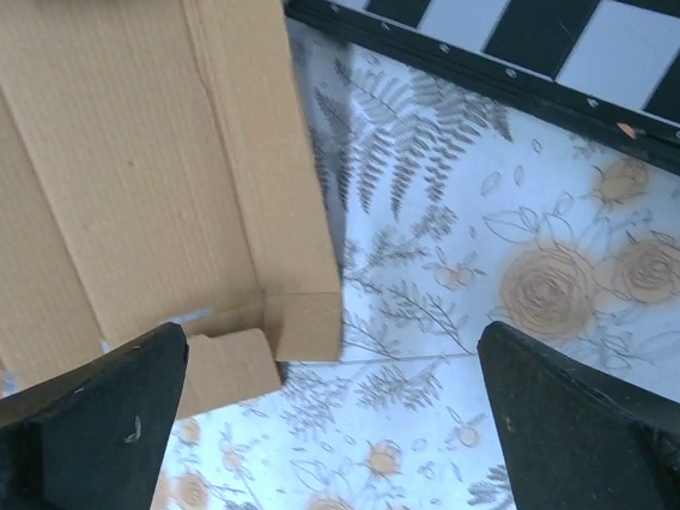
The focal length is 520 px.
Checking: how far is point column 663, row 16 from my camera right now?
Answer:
20.0 centimetres
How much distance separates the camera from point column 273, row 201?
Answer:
26.6 centimetres
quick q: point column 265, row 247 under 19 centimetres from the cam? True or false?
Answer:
False
